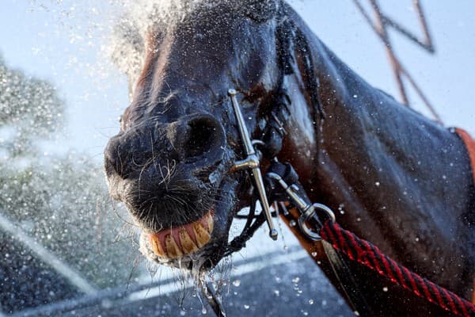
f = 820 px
Prompt: From where this photo was taken, how far away is point (310, 127), in millimeters? A rough figure will do. Tell me briefly.
Response: Looks like 902 mm.

Prompt: What's the distance between the metal snap hook located at (313, 215) and point (423, 235), in millimeters? A rough figure will do. Answer in a sentence.
Response: It's about 152 mm.

Prompt: What is the depth value of the metal snap hook, in millimeters? A rough figure will do. Answer in a sentence.
Response: It's roughly 861 mm from the lens.

Prompt: How much distance lies between point (188, 161) and point (147, 124), point to point, in millimeters? A rough figure will do. Answer in a sentence.
Response: They're about 51 mm apart.

Prompt: Please tell me the depth of point (423, 235) as seen from the camera. Give it in millimeters. A rough figure will do. Tell me briefly.
Response: 932 mm from the camera.

Prompt: Give me the depth of point (188, 161). Give it in millimeters. A rough figure will do. Tell me briefly.
Response: Somewhere near 742 mm.

Prompt: Does the gap between the lens and point (147, 124) exceed 2000 mm? Reply YES or NO.
Response: NO

